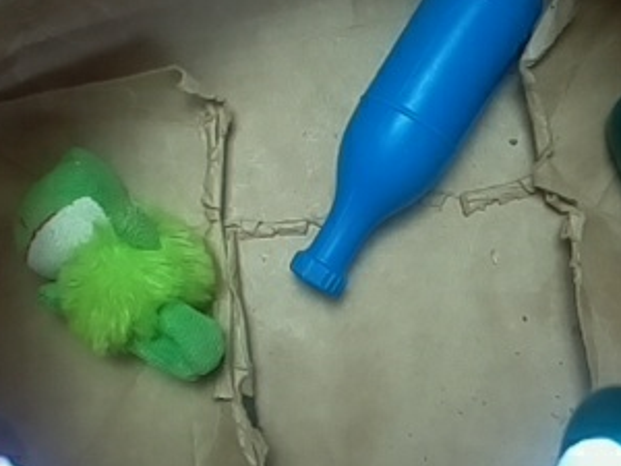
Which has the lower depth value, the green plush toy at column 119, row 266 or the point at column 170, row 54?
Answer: the green plush toy at column 119, row 266
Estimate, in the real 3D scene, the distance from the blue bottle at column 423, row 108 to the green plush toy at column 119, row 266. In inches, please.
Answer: approximately 3.8 inches
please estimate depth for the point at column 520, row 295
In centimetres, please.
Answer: approximately 21.4 centimetres
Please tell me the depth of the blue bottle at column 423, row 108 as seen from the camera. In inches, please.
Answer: approximately 7.7 inches
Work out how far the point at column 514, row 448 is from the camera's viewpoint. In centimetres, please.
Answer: approximately 20.8 centimetres
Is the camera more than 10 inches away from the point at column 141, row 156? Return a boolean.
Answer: false
